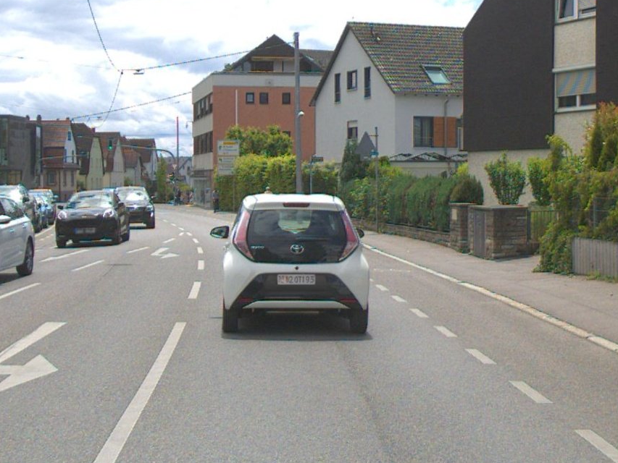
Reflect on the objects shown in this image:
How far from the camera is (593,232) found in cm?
1969

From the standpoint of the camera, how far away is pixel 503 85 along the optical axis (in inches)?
1609

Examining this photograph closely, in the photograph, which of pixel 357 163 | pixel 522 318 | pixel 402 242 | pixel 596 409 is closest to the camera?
pixel 596 409

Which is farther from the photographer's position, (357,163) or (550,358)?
(357,163)

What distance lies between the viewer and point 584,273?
1976 centimetres

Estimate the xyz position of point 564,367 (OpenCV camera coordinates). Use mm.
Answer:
(2280, 1153, 10474)

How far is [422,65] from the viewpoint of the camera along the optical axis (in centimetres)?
6667

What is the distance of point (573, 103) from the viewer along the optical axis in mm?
37328

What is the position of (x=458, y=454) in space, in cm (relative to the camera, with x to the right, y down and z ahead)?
(89, 126, 698)

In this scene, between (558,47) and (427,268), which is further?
(558,47)

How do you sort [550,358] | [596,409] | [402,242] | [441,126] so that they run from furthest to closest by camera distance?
[441,126]
[402,242]
[550,358]
[596,409]

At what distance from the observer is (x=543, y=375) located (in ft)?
32.9

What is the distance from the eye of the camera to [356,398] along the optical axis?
8.74 metres

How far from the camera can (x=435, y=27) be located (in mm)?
71434

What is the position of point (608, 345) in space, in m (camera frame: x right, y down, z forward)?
(3.10, 1.13, 12.12)

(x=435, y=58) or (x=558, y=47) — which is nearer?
(x=558, y=47)

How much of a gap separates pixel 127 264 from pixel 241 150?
5477 centimetres

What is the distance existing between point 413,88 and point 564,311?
5015 cm

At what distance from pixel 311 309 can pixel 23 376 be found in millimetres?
3416

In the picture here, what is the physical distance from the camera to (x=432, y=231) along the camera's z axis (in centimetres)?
3359

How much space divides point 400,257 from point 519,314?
41.5 feet

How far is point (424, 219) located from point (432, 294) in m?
17.1

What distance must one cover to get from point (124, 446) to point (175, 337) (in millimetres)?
5182
